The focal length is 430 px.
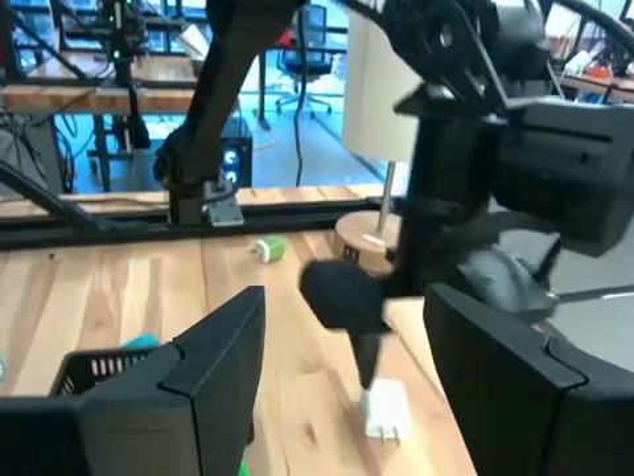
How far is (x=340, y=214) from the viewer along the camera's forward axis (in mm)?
744

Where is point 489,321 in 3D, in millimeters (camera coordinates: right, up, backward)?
(33, -16, -83)

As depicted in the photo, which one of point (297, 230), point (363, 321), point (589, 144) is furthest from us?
point (297, 230)

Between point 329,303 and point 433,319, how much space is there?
168 millimetres

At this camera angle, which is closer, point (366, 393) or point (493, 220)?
point (493, 220)

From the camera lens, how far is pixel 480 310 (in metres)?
0.09

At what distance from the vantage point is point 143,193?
780mm

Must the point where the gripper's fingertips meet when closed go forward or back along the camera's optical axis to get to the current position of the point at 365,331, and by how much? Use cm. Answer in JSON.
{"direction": "forward", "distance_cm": 16.7}

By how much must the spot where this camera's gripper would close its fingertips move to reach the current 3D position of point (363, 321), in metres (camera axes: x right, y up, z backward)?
(0.020, -0.035, -0.163)

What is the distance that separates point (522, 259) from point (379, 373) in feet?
0.77

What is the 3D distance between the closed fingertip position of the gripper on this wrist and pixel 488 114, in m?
0.18

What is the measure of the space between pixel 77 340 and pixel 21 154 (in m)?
1.43

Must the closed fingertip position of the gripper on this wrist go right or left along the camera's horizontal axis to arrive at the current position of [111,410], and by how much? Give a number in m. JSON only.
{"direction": "left", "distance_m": 0.029}

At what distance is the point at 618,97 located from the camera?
111.04 inches

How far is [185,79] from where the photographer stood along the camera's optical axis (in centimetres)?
165.2

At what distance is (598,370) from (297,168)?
10.785 feet

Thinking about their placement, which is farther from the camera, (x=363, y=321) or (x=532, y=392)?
(x=363, y=321)

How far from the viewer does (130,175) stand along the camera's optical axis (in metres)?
2.78

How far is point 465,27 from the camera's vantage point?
9.01 inches

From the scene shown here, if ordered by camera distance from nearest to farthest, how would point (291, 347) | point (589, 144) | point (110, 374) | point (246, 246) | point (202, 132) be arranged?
point (589, 144)
point (110, 374)
point (291, 347)
point (202, 132)
point (246, 246)

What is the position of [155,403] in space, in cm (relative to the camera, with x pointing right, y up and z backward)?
(-1.8, -1.9, -4.9)

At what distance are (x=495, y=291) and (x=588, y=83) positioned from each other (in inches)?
138.00

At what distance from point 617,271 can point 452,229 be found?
2.64 meters

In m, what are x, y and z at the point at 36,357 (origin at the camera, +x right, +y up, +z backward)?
(-0.285, -0.121, -0.433)

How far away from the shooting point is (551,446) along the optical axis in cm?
6.1

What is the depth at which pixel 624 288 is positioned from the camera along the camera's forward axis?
2.23 meters

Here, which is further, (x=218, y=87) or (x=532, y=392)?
(x=218, y=87)
